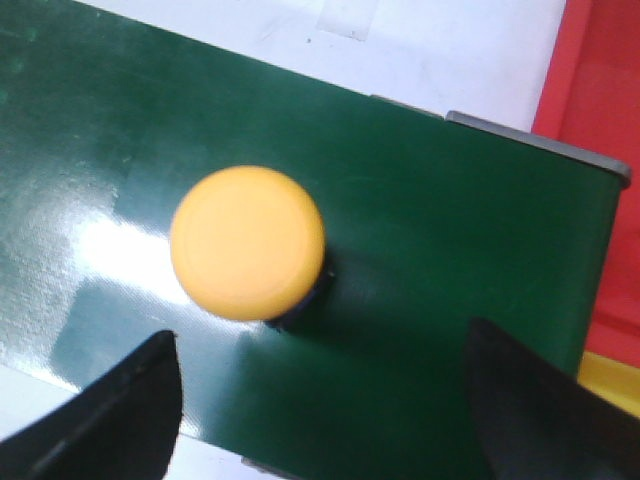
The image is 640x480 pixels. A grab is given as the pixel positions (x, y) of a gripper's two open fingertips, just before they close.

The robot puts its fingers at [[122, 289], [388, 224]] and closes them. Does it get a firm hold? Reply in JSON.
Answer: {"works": true}

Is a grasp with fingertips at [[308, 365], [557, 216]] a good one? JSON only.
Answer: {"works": false, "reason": "slips"}

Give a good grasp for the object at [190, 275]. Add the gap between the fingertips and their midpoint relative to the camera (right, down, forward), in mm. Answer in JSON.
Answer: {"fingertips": [[174, 323], [339, 191]], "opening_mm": 58, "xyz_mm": [-16, 7, 136]}

